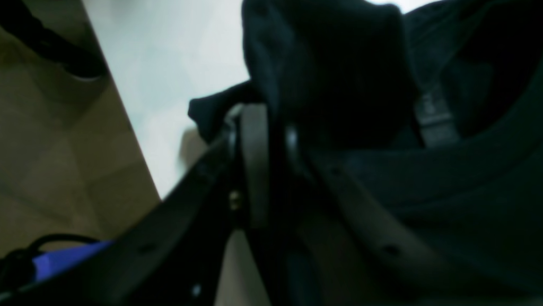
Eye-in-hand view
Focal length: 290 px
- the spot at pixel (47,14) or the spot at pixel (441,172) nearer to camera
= spot at pixel (441,172)
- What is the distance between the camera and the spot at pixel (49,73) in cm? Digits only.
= 96.8
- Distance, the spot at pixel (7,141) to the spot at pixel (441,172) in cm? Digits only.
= 124.9
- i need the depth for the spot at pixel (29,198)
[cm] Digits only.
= 92.3
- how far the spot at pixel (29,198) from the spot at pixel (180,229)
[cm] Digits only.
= 115.2
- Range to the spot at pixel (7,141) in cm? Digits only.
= 94.7
